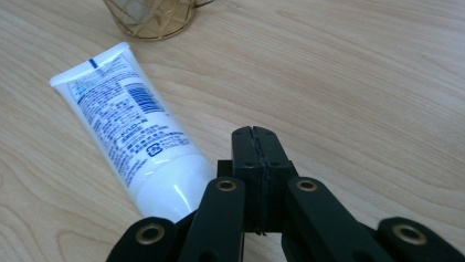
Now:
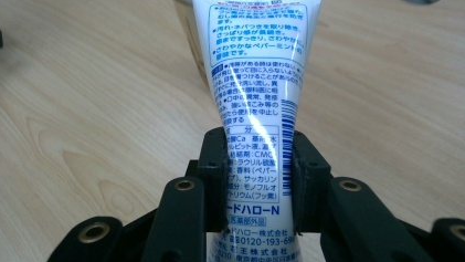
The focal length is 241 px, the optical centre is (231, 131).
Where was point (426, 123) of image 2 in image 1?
[380, 59]
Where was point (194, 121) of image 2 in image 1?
hidden
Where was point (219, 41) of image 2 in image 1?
moved
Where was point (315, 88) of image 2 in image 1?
[253, 32]
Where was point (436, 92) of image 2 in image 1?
[388, 28]
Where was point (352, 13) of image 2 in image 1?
out of view
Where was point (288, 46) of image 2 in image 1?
moved
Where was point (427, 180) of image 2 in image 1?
[385, 118]
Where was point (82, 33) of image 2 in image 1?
out of view
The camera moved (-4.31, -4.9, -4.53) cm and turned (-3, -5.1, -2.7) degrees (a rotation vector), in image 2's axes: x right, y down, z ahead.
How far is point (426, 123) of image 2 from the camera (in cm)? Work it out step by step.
Match in image 1: (380, 59)
Lens distortion: small
Without the rotation = (380, 59) rotated by (3, 5.1, 2.7) degrees = (418, 48)
Disparity in y = 48 - 123 = -75 px
Pixels from centre = 48 - 131 = -83 px
Depth = (focal length * move down - pixels from centre * move ahead) / disparity = (241 * (-4.9) - (-83) * (-4.53)) / (-75) = (-1180.9 - 375.99) / (-75) = -1556.89 / (-75) = 20.8 cm
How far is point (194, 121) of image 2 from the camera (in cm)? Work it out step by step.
Match in image 1: hidden, so can't triangulate
Depth ≈ 23.5 cm
